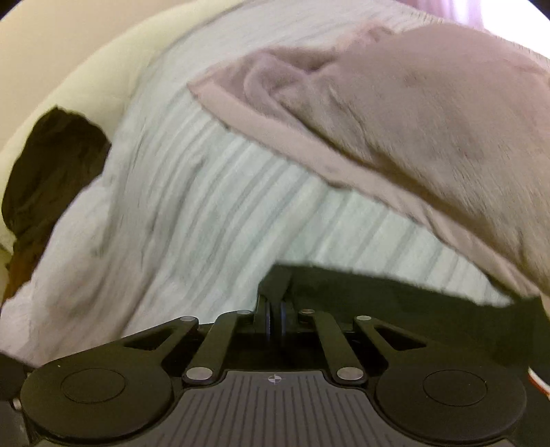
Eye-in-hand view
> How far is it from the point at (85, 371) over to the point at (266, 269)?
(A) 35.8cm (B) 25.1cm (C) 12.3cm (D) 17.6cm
C
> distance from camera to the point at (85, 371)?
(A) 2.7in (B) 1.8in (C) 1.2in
B
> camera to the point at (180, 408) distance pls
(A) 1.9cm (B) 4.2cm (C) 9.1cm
B
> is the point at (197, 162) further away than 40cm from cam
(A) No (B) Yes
A
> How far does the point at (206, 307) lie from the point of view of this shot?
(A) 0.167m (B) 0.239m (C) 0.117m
A
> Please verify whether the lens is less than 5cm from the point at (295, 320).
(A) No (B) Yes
A
